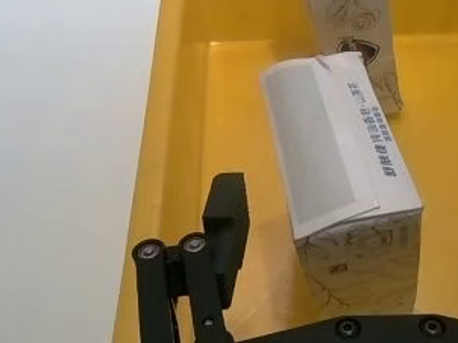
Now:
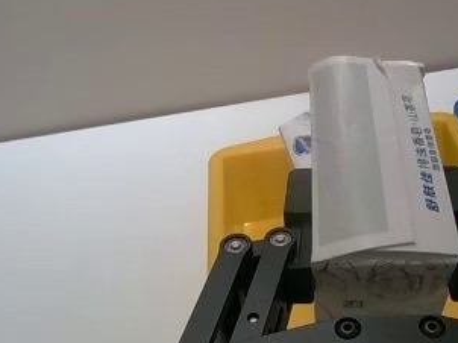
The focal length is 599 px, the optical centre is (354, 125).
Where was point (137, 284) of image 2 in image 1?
[60, 99]
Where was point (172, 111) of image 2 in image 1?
out of view
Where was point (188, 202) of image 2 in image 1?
[140, 8]
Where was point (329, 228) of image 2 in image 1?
moved
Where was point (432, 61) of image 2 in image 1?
out of view
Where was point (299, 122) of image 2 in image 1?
out of view
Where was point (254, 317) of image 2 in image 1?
on the gripper
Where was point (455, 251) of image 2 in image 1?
moved
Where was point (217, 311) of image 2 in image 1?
on the gripper
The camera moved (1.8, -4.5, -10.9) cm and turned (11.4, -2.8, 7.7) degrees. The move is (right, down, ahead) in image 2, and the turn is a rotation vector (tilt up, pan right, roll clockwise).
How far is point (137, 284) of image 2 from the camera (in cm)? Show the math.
In image 1: (60, 99)
Lens distortion: small
Without the rotation = (60, 99) rotated by (-11.4, 2.8, -7.7) degrees = (98, 256)
Shift in x = 98 - 137 = -39 px
Pixels from centre = 98 - 354 = -256 px
Depth = (focal length · move right - pixels from centre · move ahead) / shift = (599 · 1.8 - (-256) · (-10.9)) / (-39) = (1078.2 - 2790.4) / (-39) = -1712.2 / (-39) = 43.9 cm
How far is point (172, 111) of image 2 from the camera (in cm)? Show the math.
In image 1: out of view, so can't triangulate
Estimated depth ≈ 60.9 cm
